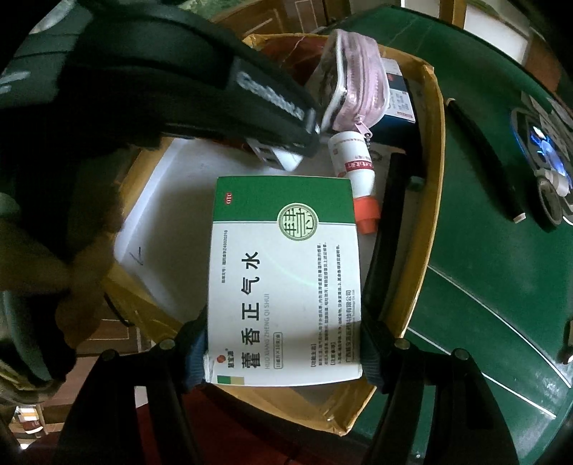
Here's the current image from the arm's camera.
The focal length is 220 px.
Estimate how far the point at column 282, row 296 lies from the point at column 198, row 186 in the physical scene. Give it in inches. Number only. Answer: 5.4
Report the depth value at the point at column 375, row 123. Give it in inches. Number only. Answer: 5.4
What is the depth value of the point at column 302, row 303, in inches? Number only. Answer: 3.6
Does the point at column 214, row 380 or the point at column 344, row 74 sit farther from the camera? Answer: point at column 344, row 74
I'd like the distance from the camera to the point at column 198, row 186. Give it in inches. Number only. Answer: 7.1
